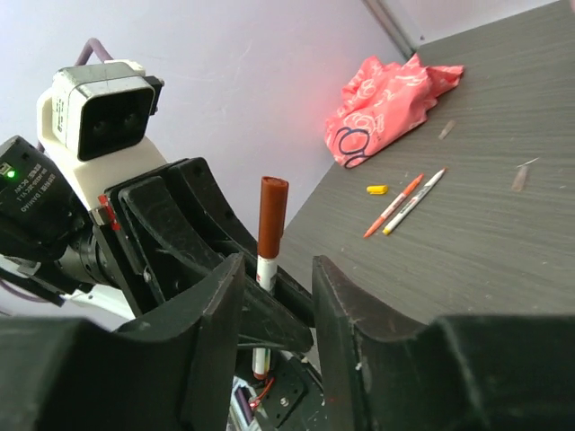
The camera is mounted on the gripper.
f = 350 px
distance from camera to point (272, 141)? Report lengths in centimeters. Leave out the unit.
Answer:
80.9
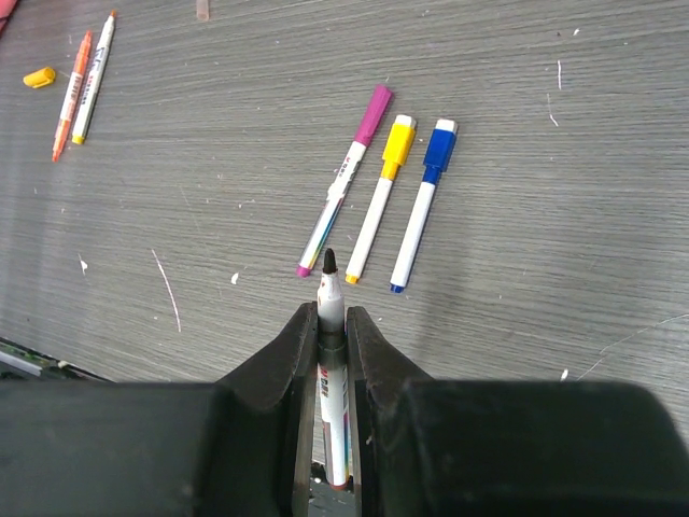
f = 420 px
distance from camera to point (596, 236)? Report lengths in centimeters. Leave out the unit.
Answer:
22.8
